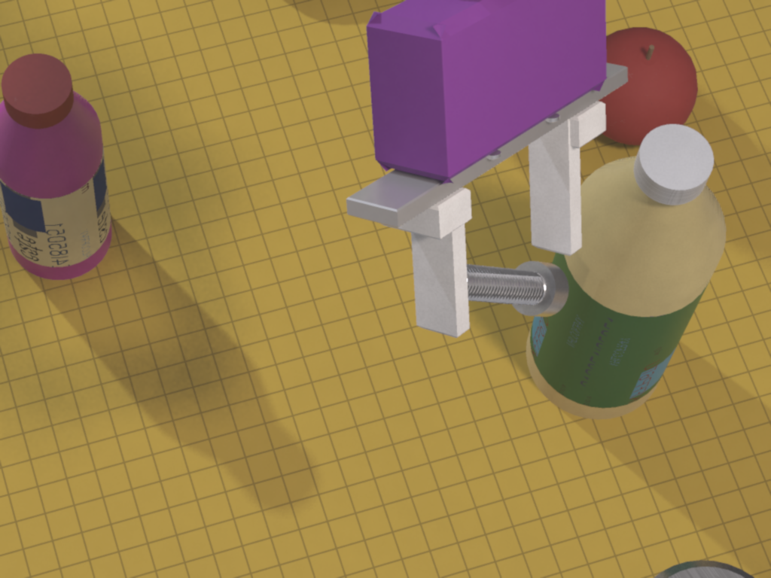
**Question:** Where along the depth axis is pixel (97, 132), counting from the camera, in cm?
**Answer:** 93.2 cm

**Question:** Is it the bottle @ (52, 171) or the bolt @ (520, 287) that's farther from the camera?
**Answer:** the bottle

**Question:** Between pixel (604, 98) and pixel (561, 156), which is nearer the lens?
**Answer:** pixel (561, 156)

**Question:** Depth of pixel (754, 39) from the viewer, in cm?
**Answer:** 110.2 cm

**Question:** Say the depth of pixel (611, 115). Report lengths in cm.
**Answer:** 103.3 cm

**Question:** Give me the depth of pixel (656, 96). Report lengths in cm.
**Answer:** 102.5 cm

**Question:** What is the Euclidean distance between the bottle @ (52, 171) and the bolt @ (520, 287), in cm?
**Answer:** 30.3 cm

